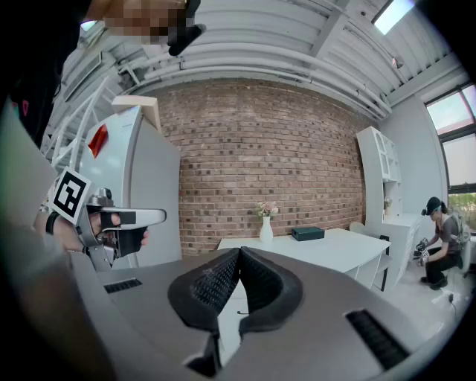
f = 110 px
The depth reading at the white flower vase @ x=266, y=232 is 83.2 cm.
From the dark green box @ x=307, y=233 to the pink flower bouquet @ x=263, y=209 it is 41.6 cm.
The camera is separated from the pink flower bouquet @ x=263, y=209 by 85.1 cm.
